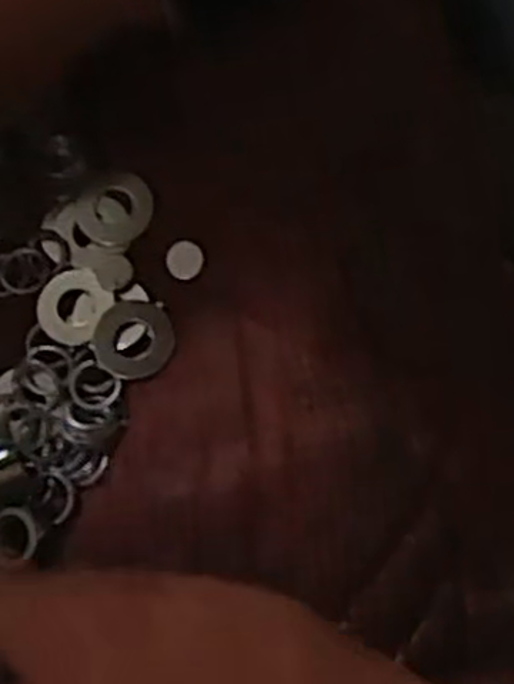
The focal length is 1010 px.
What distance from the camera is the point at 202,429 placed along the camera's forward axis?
0.256 meters

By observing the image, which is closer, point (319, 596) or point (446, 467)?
point (319, 596)

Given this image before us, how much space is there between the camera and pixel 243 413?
0.255 m

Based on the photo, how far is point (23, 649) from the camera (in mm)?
184

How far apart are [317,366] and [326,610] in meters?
0.062

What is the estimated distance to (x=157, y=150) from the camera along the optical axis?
0.925ft

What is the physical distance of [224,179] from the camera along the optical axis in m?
0.280

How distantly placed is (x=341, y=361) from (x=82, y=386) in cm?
6.9

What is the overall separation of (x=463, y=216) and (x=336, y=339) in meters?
0.074

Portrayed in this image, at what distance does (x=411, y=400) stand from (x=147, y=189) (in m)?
0.092

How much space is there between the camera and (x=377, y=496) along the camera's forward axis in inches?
9.85

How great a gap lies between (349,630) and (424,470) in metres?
0.047

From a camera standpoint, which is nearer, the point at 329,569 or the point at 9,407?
the point at 329,569

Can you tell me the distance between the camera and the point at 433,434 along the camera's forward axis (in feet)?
0.870

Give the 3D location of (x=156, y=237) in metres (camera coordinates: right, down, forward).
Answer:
(-0.027, -0.028, 0.278)

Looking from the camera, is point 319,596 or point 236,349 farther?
point 236,349

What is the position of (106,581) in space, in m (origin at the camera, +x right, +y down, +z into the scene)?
(-0.029, 0.046, 0.191)

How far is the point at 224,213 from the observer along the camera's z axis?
0.278 metres

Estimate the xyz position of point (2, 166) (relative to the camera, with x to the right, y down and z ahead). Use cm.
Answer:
(-7.2, -4.9, 29.5)

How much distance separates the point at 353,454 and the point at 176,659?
8.7cm

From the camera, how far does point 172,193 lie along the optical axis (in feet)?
0.922
